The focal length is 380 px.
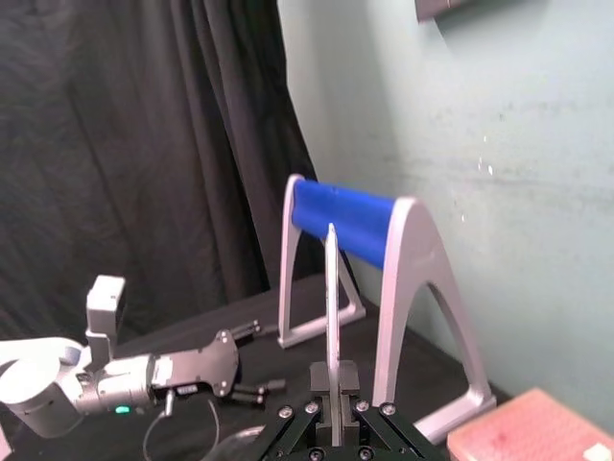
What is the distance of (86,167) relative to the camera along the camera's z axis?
1.19m

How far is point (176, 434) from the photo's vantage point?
1.633 feet

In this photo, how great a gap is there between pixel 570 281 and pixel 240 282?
0.85m

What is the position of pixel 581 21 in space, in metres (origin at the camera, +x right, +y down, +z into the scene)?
(0.359, -0.285, 0.497)

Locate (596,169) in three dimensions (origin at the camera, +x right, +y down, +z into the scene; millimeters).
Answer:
(408, -96, 535)

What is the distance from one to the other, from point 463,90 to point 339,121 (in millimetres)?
531

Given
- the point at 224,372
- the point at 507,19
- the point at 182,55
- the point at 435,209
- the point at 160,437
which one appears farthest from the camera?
the point at 182,55

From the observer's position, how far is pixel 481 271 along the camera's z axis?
2.664ft

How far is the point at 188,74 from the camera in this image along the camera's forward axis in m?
1.02

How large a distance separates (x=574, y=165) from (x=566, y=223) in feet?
0.31

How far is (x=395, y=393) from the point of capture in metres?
0.49

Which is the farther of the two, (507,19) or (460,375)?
(507,19)

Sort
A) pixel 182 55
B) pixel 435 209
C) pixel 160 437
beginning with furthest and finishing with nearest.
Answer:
pixel 182 55 → pixel 435 209 → pixel 160 437

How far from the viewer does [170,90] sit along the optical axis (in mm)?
1107

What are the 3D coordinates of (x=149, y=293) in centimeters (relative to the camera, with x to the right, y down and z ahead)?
(-56.8, 20.0, 132.3)

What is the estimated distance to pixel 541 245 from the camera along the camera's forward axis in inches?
25.67

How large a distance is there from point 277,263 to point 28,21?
98.8 cm

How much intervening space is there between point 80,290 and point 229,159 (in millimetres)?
736

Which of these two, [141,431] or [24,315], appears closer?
[141,431]

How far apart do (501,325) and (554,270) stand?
0.21 meters

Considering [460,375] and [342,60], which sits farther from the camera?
[342,60]

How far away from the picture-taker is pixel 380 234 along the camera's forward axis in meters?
0.37

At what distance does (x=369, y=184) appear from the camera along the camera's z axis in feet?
3.73
